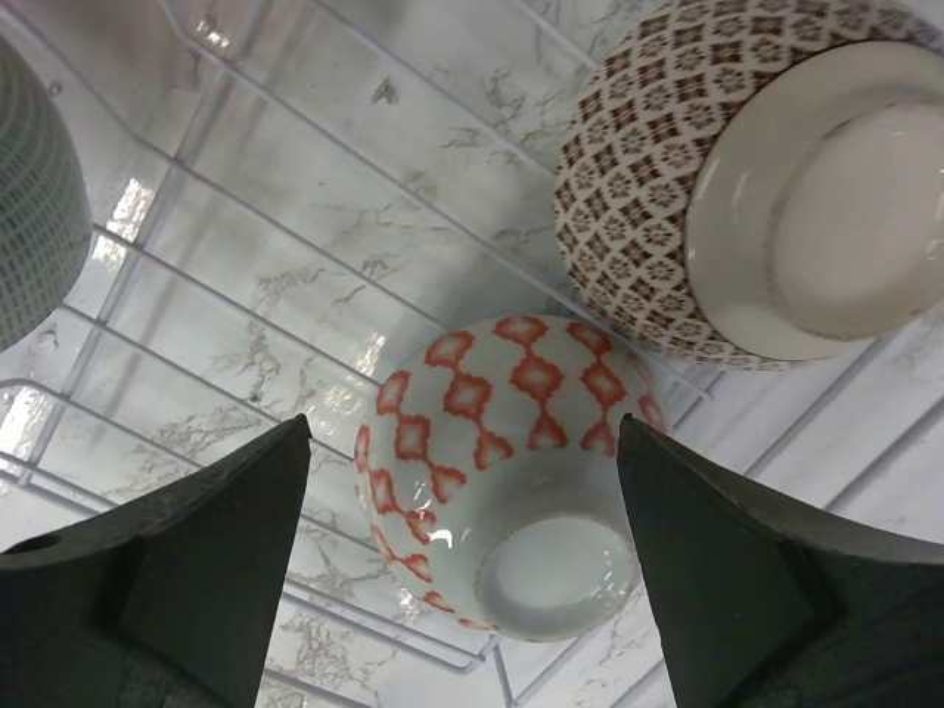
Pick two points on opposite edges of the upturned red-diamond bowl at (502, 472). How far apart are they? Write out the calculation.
Actual span ≈ 9.6 cm
Edges: (481, 628), (525, 314)
Span in pixels = sqrt((525 - 481)^2 + (628 - 314)^2) = 317 px
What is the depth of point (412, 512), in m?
0.166
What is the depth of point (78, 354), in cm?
21.0
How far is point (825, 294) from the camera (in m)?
0.132
